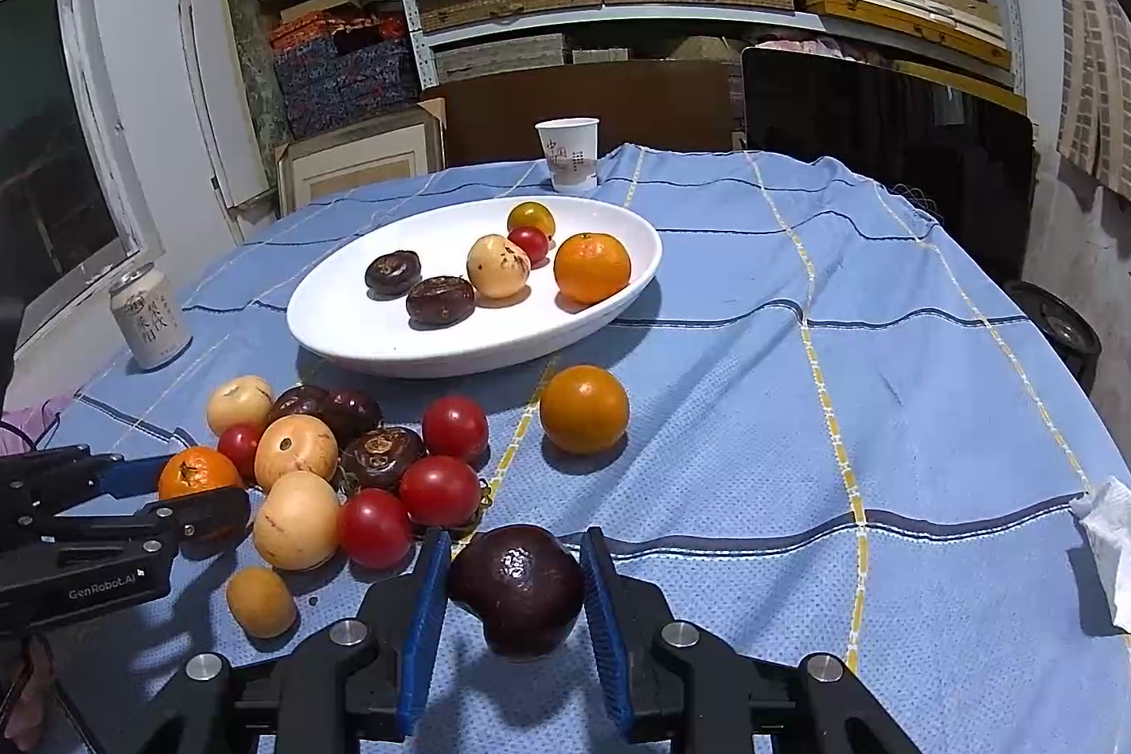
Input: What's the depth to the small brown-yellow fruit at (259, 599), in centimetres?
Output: 15.0 cm.
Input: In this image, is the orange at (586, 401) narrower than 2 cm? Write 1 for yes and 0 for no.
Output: 0
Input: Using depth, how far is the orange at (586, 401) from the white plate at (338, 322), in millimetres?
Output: Looks like 206 mm.
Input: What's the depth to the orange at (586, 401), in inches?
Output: 7.6 in from the camera.
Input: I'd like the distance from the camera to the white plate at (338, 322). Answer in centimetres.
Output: Approximately 32.0 cm.
